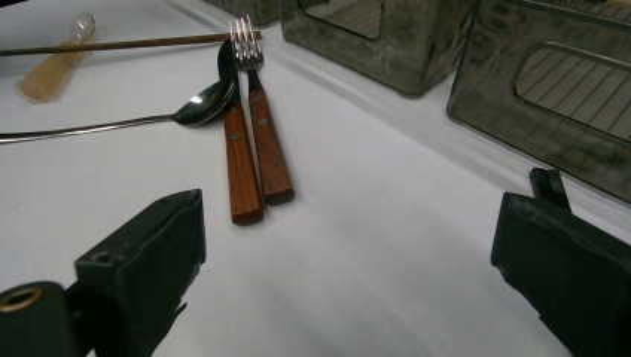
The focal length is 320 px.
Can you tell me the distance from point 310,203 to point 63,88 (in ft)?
0.826

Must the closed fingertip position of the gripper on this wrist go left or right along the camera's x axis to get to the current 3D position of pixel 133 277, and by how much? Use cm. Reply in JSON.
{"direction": "left", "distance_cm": 4.1}

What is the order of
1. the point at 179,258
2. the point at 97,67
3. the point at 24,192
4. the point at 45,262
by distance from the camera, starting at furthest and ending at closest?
1. the point at 97,67
2. the point at 24,192
3. the point at 45,262
4. the point at 179,258

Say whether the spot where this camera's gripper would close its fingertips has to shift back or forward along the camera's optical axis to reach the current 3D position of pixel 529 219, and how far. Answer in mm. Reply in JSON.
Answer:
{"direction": "back", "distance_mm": 37}

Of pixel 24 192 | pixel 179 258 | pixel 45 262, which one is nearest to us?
pixel 179 258

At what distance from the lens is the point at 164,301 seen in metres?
0.068

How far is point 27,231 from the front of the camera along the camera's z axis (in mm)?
176

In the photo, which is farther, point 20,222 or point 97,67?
point 97,67

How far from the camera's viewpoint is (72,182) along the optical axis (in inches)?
7.80

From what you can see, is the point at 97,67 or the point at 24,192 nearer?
the point at 24,192

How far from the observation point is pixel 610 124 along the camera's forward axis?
0.194 metres

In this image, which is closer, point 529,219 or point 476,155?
point 529,219

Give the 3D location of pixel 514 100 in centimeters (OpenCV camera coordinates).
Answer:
(10.6, -4.2, 17.1)

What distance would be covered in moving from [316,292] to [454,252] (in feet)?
0.217

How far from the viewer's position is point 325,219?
16.6cm

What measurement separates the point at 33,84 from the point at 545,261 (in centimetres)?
34.0

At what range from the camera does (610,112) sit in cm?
20.0

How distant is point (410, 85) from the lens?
0.720 ft

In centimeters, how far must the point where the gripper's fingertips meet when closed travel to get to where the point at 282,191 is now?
6.1

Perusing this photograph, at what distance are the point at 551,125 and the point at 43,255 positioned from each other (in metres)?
0.267

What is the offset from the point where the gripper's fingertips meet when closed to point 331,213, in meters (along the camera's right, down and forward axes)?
(-0.001, 0.012, 0.056)

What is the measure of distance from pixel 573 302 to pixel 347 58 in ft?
0.716

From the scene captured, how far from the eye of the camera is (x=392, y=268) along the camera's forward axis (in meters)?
0.146

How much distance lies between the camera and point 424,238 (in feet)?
0.506

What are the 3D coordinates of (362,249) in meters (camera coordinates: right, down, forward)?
(0.022, 0.033, 0.153)

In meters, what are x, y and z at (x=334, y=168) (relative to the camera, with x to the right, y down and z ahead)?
(0.011, -0.006, 0.188)

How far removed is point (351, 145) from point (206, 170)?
90 millimetres
